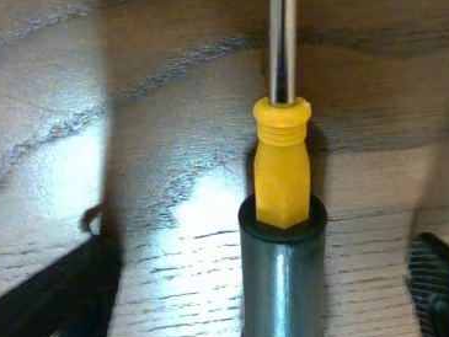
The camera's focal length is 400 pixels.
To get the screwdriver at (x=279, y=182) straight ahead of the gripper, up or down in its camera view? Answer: Up from the camera's view.
